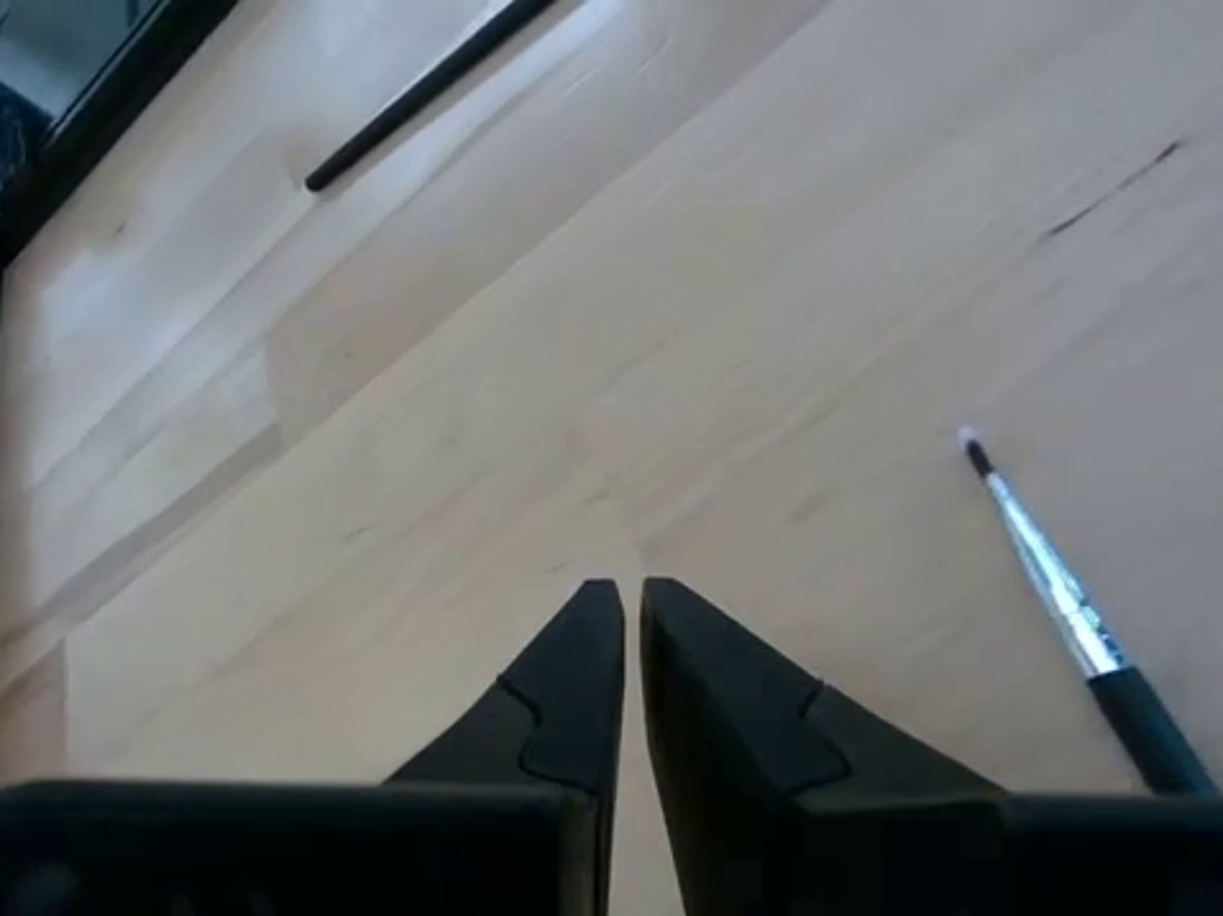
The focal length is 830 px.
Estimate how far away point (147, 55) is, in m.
0.359
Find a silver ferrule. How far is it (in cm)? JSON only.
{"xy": [1088, 638], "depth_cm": 10.9}
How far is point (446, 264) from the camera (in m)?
0.212
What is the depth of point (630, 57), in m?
0.199
